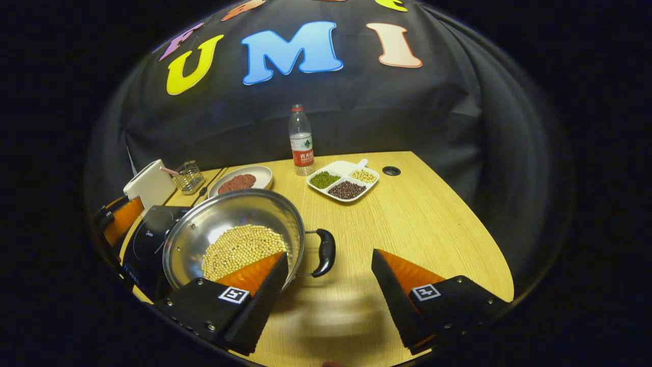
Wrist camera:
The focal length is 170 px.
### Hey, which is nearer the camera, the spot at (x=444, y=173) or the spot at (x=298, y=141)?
the spot at (x=298, y=141)

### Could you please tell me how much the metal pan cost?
I'm sorry, but the photo can't tell me the pan's price.

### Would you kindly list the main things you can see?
Pan of beans, bottle, divided dish, plate, glass jar, colourful letters, table, gripper jaws.

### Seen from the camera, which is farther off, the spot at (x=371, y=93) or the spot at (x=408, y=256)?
the spot at (x=371, y=93)

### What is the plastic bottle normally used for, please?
Holding drinks, such as water.

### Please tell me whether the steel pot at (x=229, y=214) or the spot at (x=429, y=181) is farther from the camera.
the spot at (x=429, y=181)

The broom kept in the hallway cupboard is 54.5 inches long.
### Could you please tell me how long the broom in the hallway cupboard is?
54.5 inches.

